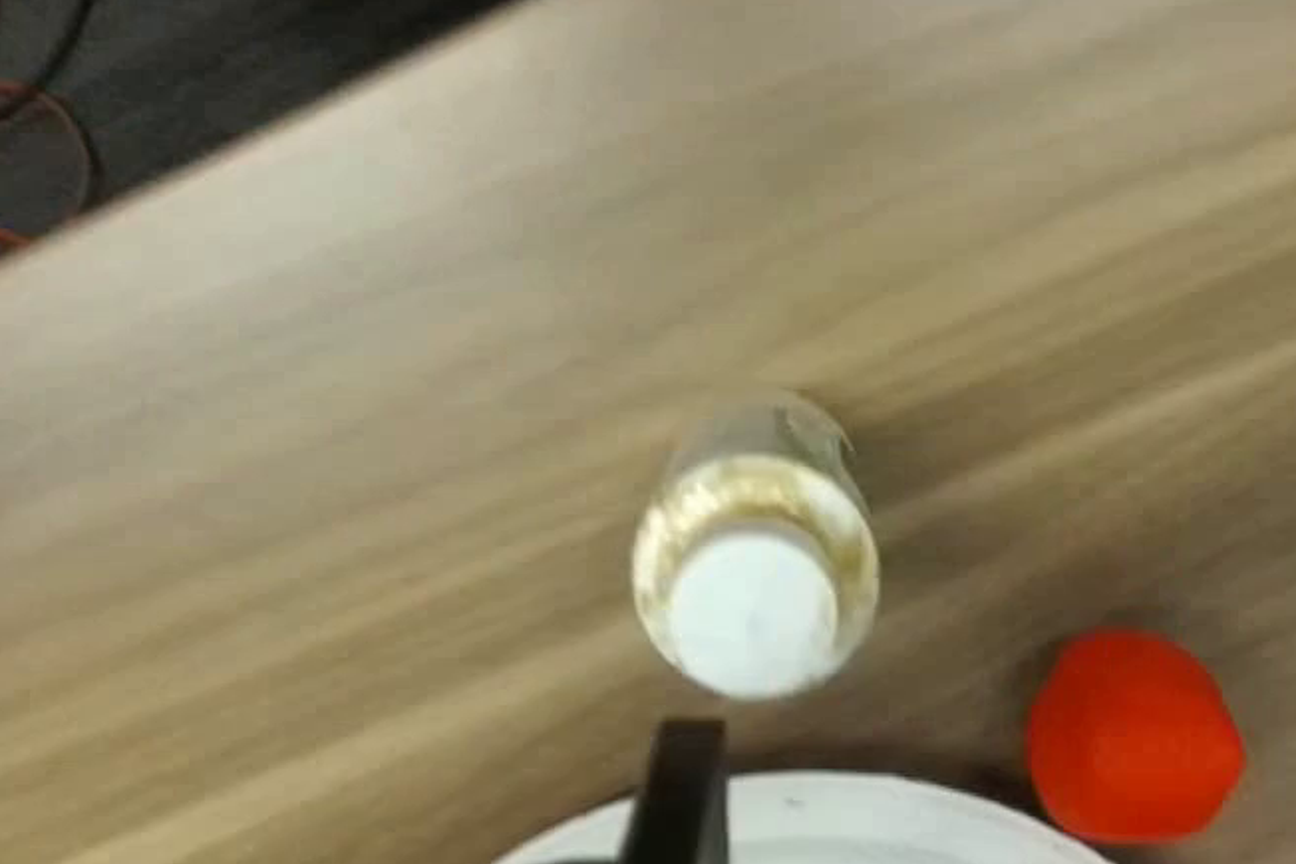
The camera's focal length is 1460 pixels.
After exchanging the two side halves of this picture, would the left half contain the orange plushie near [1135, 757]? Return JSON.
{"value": "yes"}

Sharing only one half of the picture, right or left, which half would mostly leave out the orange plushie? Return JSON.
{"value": "left"}

